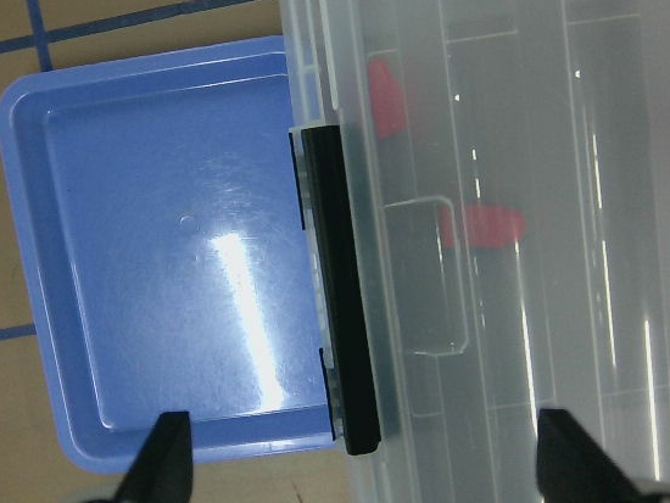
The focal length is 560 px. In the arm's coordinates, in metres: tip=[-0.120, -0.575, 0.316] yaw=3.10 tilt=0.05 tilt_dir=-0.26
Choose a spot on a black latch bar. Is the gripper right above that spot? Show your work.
Black latch bar: at (339, 296)
Where the gripper would land: (359, 295)
Offset right in the image ≈ -0.011 m
Offset up in the image ≈ 0.000 m
Image right, in the arm's axes = (cos(yaw), sin(yaw)) = (cos(3.10), sin(3.10)) = (-0.999, 0.042)
Image up, in the arm's axes = (-sin(yaw), cos(yaw)) = (-0.042, -0.999)
Move = offset right × image right + offset up × image up = -0.011 × (-0.999, 0.042) + 0.000 × (-0.042, -0.999) = (0.011, 0.000) m
New position = tip + move = (-0.120, -0.575) + (0.011, 0.000) = (-0.109, -0.575) m
Distance to move = √(0.011² + 0.000²) = 0.011 m
Lined up (within 0.02 m)? 0.011 < 0.02, so yes
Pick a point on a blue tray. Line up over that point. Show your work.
Blue tray: at (162, 284)
Where the gripper would land: (359, 295)
Offset right in the image ≈ -0.165 m
Offset up in the image ≈ -0.032 m
Image right, in the arm's axes = (cos(yaw), sin(yaw)) = (cos(3.10), sin(3.10)) = (-0.999, 0.042)
Image up, in the arm's axes = (-sin(yaw), cos(yaw)) = (-0.042, -0.999)
Move = offset right × image right + offset up × image up = -0.165 × (-0.999, 0.042) + (-0.032) × (-0.042, -0.999) = (0.166, 0.025) m
New position = tip + move = (-0.120, -0.575) + (0.166, 0.025) = (0.046, -0.550) m
Distance to move = √(0.166² + 0.025²) = 0.168 m
Lined up to begin with (within 0.02 m)? 0.168 ≥ 0.02, so no
